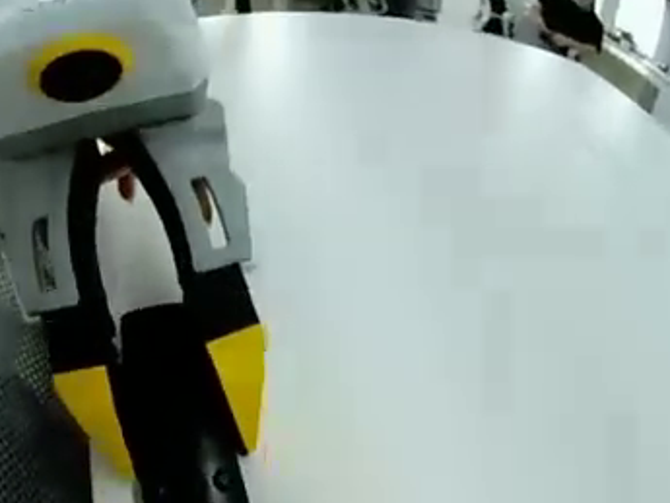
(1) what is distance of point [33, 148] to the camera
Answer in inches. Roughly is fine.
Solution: 4in
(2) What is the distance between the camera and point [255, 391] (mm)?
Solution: 144mm
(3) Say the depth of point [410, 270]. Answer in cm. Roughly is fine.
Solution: 23cm
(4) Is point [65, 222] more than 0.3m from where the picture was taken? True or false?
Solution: false
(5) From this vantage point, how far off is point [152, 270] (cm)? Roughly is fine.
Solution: 21cm
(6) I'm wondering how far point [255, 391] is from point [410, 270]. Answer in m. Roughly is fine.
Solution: 0.12m
